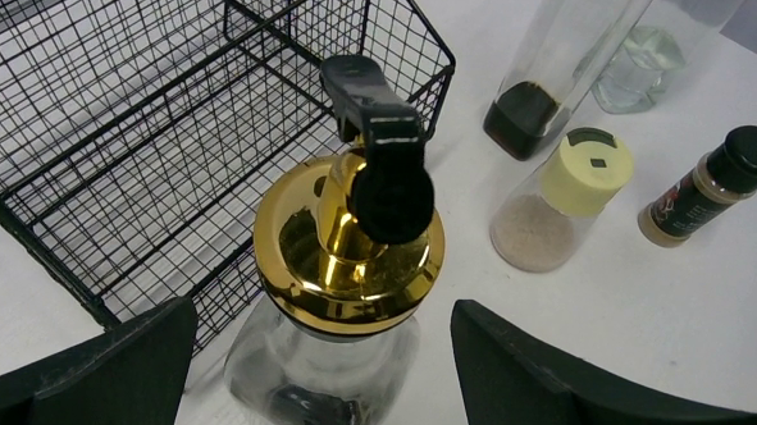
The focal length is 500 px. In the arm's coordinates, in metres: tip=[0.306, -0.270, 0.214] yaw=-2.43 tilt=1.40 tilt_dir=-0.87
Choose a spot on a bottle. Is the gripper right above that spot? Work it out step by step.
Bottle: at (721, 179)
Going straight down, the gripper lands at: (323, 309)
Offset right in the picture ~ 0.269 m
Offset up in the picture ~ 0.148 m
Picture right, in the arm's axes = (cos(yaw), sin(yaw)) = (cos(-2.43), sin(-2.43)) = (-0.757, -0.653)
Picture up, in the arm's axes = (-sin(yaw), cos(yaw)) = (0.653, -0.757)
Move = offset right * picture right + offset up * picture up = 0.269 * (-0.757, -0.653) + 0.148 * (0.653, -0.757) = (-0.107, -0.288) m
Goal = tip + move = (0.306, -0.270) + (-0.107, -0.288) = (0.199, -0.558) m
Distance to move = sqrt((-0.107)**2 + (-0.288)**2) = 0.307 m
Lined up (within 0.02 m)? 0.307 >= 0.02, so no
